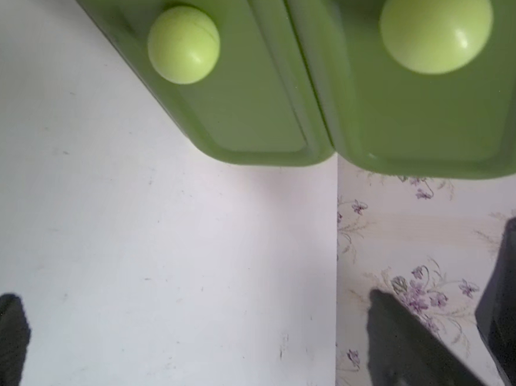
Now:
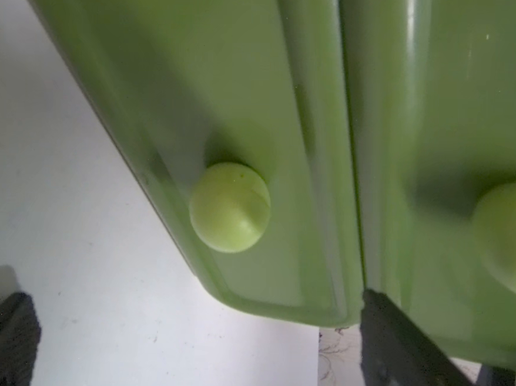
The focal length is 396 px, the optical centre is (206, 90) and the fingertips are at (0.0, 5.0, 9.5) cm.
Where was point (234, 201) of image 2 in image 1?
[181, 34]
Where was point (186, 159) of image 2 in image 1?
[142, 9]
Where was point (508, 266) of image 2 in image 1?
[405, 48]
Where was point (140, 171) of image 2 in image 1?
[109, 30]
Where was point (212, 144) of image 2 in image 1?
out of view
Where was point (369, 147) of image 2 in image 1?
out of view
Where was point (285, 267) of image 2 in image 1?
[257, 113]
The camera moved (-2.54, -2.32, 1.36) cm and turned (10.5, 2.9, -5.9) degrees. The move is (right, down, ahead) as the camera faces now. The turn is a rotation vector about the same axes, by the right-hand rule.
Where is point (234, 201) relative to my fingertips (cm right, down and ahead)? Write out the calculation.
Match in image 1: (181, 34)
Lens distortion: small, but non-square pixels can throw off triangulation
Depth ≈ 10.8 cm
Right of the camera = (x - centre x) * depth / focal length = (234 - 206) * 10.8 / 396 = 0.8 cm
Down from the camera = (y - centre y) * depth / focal length = (201 - 90) * 10.8 / 396 = 3.0 cm
Offset = (right, down, depth) - fingertips = (0.8, 3.0, 10.8) - (0.0, 5.0, 9.5) = (0.8, -2.0, 1.3) cm
Between the fingers? no
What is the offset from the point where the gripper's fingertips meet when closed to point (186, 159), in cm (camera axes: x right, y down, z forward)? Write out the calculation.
Match in image 1: (142, 9)
Lens distortion: small, but non-square pixels can throw off triangulation
Depth ≈ 12.0 cm
Right of the camera = (x - centre x) * depth / focal length = (186 - 206) * 12.0 / 396 = -0.6 cm
Down from the camera = (y - centre y) * depth / focal length = (159 - 90) * 12.0 / 396 = 2.1 cm
Offset = (right, down, depth) - fingertips = (-0.6, 2.1, 12.0) - (0.0, 5.0, 9.5) = (-0.6, -2.9, 2.5) cm
Between the fingers? no
